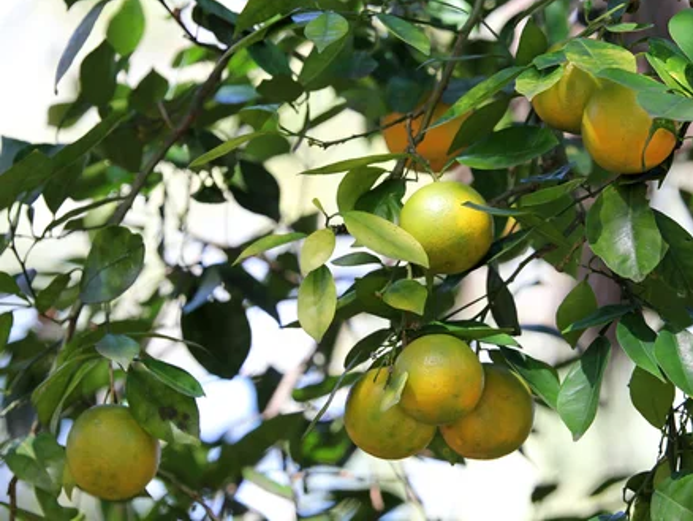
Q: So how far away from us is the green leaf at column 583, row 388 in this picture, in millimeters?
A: 1355
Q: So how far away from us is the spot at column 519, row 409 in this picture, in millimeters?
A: 1415
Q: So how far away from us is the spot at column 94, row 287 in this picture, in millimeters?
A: 1575
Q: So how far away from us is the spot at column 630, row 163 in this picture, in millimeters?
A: 1336
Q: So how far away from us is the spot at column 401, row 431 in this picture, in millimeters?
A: 1375
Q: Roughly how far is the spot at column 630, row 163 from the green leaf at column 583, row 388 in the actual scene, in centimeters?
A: 17.3
